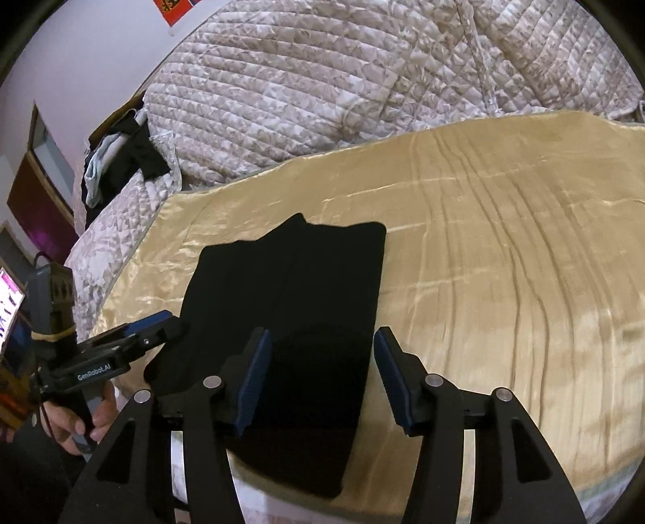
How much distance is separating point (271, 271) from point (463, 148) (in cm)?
28.0

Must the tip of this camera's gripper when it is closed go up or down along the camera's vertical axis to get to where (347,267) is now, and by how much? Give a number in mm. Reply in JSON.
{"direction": "up", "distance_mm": 39}

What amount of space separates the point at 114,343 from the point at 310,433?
14.7cm

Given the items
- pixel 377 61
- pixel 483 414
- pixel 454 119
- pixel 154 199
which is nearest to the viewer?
pixel 483 414

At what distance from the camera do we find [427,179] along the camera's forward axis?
9.55 inches

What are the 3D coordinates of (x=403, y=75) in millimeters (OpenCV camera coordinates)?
(142, -335, 311)

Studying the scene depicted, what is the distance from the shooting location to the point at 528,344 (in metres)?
0.099

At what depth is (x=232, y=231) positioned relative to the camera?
0.366 meters

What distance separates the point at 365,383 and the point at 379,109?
43.6cm

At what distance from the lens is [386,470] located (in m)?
0.091

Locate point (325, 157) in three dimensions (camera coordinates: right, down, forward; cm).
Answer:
(0.8, -20.0, 40.7)

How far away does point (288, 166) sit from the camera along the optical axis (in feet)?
1.427

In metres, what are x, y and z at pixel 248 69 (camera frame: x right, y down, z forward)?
(-0.154, -0.431, 0.384)

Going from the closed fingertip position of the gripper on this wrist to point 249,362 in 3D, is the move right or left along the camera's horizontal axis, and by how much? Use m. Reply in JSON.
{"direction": "left", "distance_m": 0.028}

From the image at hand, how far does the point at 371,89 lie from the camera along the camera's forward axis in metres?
0.339

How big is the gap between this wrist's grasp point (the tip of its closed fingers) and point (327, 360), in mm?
26

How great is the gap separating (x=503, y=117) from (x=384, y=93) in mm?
210

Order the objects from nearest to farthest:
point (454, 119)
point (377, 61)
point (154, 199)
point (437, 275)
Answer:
1. point (437, 275)
2. point (377, 61)
3. point (454, 119)
4. point (154, 199)

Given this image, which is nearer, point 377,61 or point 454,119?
point 377,61

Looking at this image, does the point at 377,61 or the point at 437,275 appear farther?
the point at 377,61

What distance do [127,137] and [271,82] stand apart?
0.479 m

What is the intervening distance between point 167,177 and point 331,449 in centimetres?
73.5

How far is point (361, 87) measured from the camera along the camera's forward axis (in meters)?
0.342

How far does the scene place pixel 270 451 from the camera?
11.7 cm

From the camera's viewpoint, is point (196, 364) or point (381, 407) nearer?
point (381, 407)

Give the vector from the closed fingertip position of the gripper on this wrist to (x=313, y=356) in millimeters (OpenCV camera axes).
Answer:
(-6, 17, 22)

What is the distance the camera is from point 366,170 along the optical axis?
0.313 metres
